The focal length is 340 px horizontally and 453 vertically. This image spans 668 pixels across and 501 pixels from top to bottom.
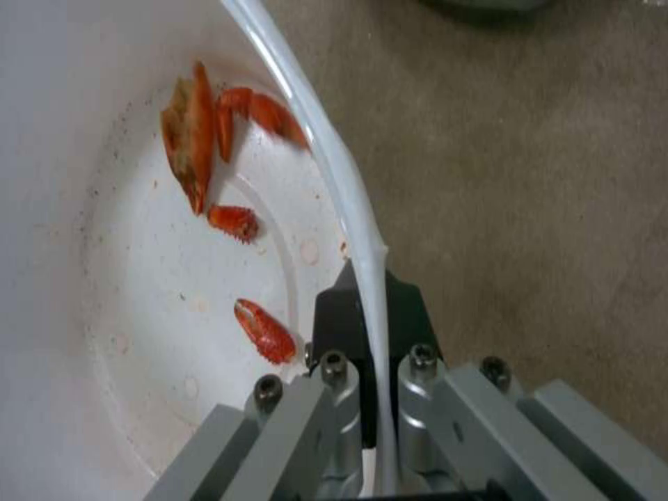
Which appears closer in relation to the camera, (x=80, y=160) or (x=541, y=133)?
(x=80, y=160)

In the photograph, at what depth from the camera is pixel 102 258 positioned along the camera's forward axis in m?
0.21

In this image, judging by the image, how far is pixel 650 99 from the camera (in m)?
0.53

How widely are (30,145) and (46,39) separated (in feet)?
0.15

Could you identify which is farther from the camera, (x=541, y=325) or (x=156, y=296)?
(x=541, y=325)

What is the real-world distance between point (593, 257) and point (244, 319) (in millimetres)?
622

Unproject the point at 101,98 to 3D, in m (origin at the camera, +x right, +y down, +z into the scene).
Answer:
(-0.129, -0.065, 0.188)

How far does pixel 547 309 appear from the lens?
1.991 ft

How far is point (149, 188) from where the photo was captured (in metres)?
0.21

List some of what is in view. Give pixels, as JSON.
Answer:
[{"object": "thin white wall", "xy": [362, 229]}]

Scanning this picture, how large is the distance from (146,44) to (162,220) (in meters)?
0.07

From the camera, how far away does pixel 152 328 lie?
0.693ft

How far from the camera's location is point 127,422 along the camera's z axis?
213 millimetres

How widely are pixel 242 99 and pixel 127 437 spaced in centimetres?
17.1

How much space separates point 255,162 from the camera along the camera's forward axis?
18.5 cm

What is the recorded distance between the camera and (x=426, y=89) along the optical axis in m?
0.65

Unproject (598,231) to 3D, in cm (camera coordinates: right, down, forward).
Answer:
(44.5, -2.7, 56.8)

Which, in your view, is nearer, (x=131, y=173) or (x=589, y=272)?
(x=131, y=173)
